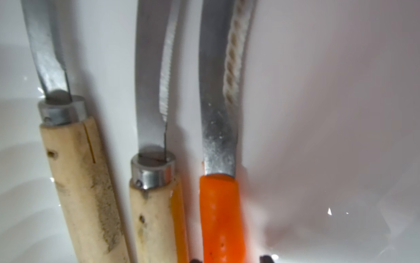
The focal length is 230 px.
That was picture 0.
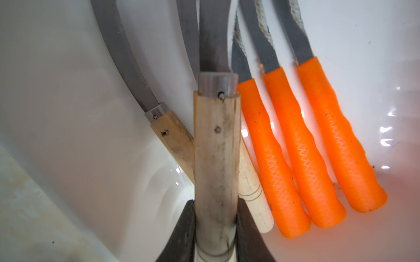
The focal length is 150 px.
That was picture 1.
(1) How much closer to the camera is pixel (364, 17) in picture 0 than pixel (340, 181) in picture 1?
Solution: 7.7 centimetres
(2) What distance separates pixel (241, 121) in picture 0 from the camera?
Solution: 8.4 centimetres
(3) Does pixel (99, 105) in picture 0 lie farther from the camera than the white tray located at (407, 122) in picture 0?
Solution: yes
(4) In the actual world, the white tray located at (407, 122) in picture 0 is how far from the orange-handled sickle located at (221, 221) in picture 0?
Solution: 6.9 centimetres
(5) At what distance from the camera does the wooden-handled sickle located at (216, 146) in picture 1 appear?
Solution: 5.9 centimetres
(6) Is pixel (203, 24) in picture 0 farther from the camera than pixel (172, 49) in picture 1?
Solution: no
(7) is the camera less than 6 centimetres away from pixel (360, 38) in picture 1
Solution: no
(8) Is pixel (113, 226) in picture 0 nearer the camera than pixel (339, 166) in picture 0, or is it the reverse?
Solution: pixel (339, 166) in picture 0
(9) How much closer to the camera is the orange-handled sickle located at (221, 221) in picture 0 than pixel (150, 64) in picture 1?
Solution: 2.1 centimetres
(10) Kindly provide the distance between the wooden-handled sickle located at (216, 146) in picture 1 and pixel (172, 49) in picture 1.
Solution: 8.0 centimetres
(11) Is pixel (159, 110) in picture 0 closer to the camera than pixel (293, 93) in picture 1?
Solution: yes
